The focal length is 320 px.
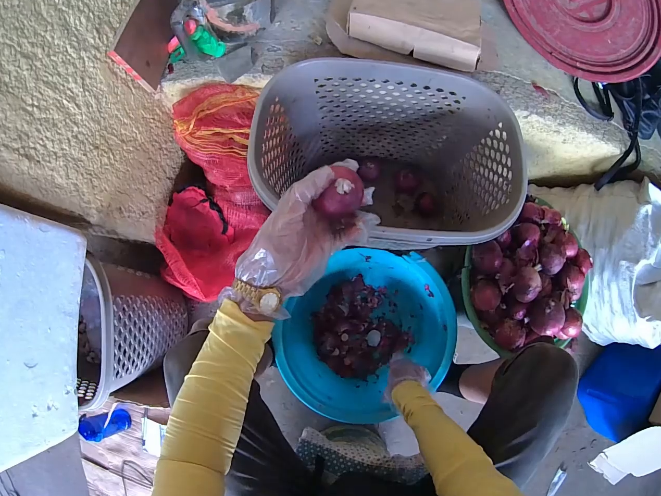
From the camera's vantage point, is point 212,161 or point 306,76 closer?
point 306,76

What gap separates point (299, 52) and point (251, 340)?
56.4 centimetres

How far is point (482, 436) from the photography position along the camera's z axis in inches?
14.17

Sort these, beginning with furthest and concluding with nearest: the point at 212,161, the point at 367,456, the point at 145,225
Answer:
the point at 145,225 > the point at 212,161 > the point at 367,456

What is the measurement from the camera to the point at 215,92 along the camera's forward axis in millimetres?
580

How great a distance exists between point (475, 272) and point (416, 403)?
0.831 feet

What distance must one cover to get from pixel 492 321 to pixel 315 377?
1.337 feet

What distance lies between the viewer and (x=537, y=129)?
581 millimetres

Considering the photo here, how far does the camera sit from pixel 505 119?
0.482m

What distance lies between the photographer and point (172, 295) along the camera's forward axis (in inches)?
29.48

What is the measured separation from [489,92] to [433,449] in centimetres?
58.9

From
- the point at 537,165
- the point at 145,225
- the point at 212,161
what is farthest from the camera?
the point at 537,165

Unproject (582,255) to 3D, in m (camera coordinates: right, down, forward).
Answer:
(0.517, 0.006, 0.511)

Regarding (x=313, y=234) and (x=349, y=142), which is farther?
(x=349, y=142)

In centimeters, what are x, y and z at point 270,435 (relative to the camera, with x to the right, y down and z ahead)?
(-7.3, 23.3, 34.9)

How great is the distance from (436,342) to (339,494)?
44.1 cm

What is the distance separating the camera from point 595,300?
597 mm

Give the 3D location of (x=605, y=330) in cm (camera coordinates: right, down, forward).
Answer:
(73.0, 20.2, 59.4)

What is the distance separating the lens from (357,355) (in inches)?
30.79

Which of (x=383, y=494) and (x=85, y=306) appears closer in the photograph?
(x=383, y=494)

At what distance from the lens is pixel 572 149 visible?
616mm

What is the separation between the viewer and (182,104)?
0.580m

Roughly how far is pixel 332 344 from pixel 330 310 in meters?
0.094
